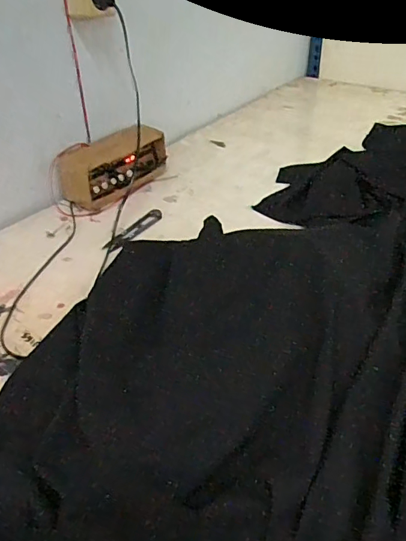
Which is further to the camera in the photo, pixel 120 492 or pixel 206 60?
pixel 206 60

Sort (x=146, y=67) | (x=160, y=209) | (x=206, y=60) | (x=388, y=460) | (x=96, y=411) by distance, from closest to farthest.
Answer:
(x=388, y=460), (x=96, y=411), (x=160, y=209), (x=146, y=67), (x=206, y=60)

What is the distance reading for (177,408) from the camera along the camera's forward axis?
39.4cm

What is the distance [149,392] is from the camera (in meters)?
0.400

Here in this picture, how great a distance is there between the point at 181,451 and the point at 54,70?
0.573 meters

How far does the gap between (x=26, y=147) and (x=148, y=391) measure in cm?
46.2

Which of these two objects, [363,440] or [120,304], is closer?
[363,440]

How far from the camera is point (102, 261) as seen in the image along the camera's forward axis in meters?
0.628

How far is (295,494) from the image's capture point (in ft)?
1.129

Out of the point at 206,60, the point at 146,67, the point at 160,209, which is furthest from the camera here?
the point at 206,60

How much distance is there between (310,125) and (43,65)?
1.835 ft

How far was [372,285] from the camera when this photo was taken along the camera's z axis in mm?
489

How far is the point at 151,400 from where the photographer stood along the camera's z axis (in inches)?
15.60

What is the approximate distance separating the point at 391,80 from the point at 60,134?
927 millimetres

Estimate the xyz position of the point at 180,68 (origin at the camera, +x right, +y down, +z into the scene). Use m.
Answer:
(-0.045, -0.403, 0.913)

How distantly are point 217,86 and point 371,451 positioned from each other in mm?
870

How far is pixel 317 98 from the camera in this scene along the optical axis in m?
1.114

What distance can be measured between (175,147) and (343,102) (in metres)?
0.446

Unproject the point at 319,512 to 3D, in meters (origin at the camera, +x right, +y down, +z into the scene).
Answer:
(0.083, 0.173, 0.334)

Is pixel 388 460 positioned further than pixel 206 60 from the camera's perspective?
No

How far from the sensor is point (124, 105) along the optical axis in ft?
2.596

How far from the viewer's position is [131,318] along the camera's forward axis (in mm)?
467

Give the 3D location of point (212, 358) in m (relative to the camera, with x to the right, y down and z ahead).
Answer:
(0.008, 0.079, 0.420)
